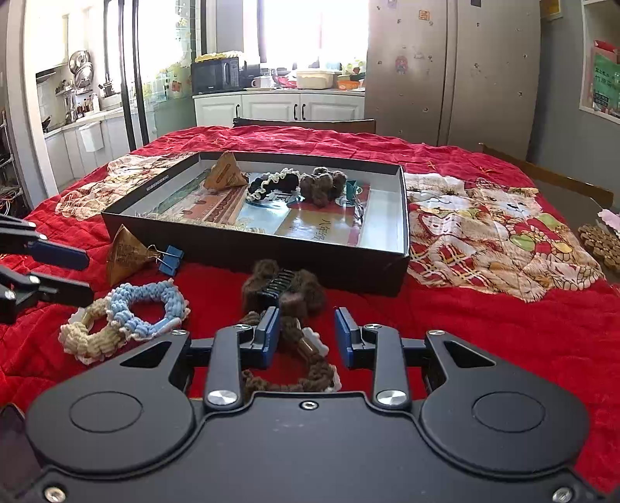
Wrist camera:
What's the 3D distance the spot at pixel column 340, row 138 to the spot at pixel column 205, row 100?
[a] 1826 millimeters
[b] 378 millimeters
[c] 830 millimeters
[a] 1826 millimeters
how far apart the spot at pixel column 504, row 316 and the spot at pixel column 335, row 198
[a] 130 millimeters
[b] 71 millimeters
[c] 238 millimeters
[c] 238 millimeters
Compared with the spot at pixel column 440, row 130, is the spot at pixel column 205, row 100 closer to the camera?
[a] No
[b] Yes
[a] No
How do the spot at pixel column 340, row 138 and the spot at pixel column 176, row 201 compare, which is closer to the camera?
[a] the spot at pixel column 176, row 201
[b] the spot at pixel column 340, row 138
[a] the spot at pixel column 176, row 201
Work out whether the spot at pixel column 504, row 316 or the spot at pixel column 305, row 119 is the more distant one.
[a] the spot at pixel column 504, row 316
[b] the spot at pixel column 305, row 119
[b] the spot at pixel column 305, row 119
